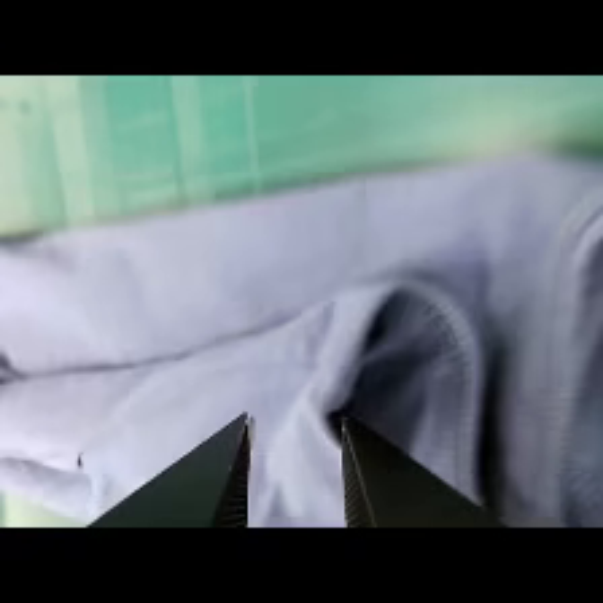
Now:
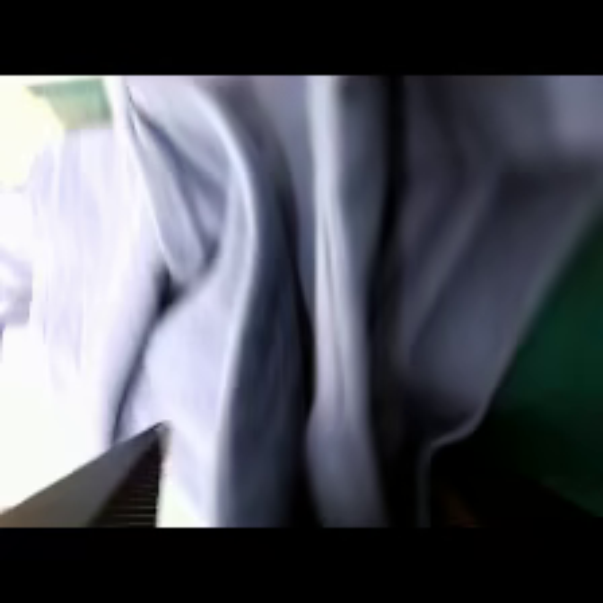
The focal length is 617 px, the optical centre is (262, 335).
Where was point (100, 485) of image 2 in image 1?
on the gripper
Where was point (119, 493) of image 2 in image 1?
on the gripper
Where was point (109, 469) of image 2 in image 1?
on the gripper
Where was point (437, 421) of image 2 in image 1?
moved
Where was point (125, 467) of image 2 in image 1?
on the gripper
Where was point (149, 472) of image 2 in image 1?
on the gripper
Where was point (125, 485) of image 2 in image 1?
on the gripper
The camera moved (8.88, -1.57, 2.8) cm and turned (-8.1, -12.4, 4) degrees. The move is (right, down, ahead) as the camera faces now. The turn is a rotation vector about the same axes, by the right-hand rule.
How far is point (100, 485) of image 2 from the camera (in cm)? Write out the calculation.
Match in image 1: it moves with the camera, so can't triangulate
Depth by eye ≈ 12.1 cm
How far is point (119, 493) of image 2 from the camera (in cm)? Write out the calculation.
Match in image 1: it moves with the camera, so can't triangulate
Depth by eye ≈ 12.2 cm
